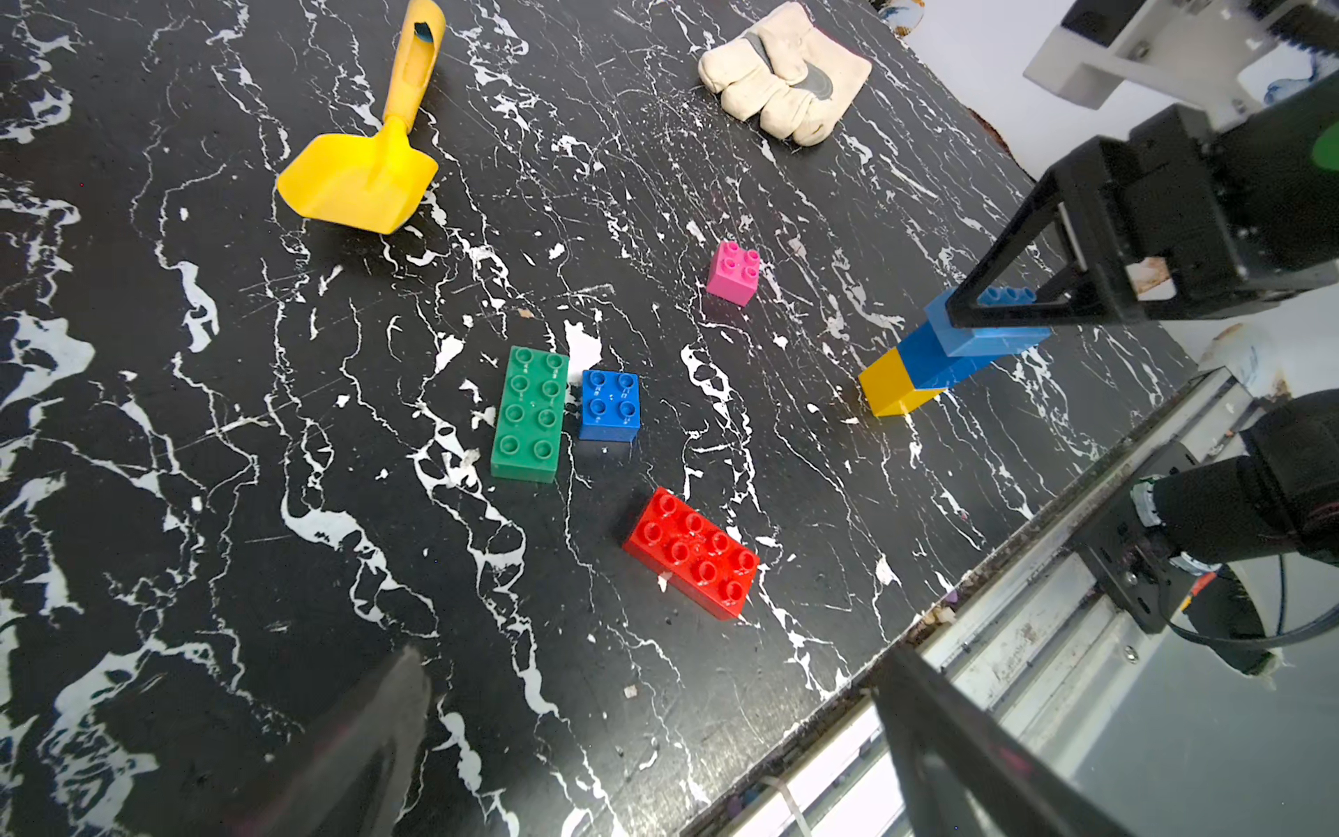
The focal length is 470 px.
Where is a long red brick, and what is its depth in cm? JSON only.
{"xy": [692, 553], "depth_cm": 23.2}
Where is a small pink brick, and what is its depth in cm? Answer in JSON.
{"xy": [734, 272], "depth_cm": 32.4}
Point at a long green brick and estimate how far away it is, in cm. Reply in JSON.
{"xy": [528, 413], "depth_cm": 23.6}
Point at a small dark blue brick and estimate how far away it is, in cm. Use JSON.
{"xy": [609, 404], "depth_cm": 25.1}
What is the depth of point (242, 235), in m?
0.251
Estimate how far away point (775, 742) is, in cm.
22.4
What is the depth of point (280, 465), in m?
0.211
